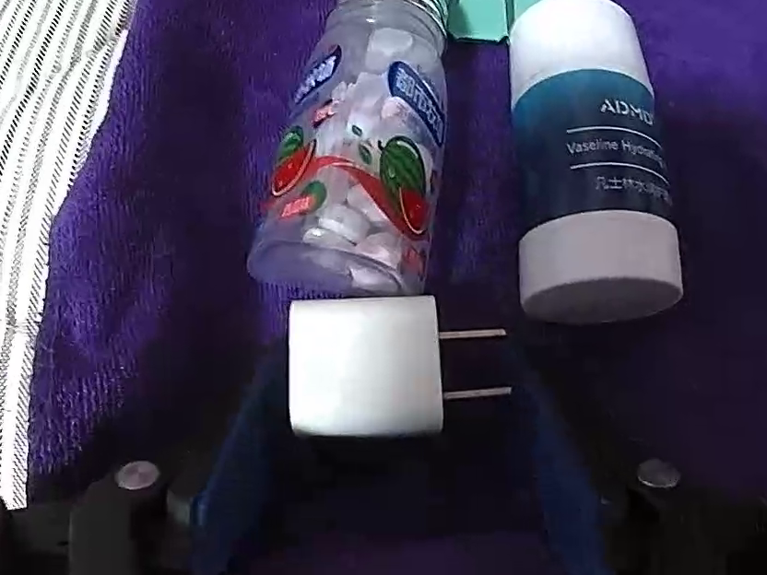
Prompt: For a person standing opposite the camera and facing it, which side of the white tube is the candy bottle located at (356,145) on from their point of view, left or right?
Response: Right.

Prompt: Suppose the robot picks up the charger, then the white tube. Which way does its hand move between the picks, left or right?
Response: Right.

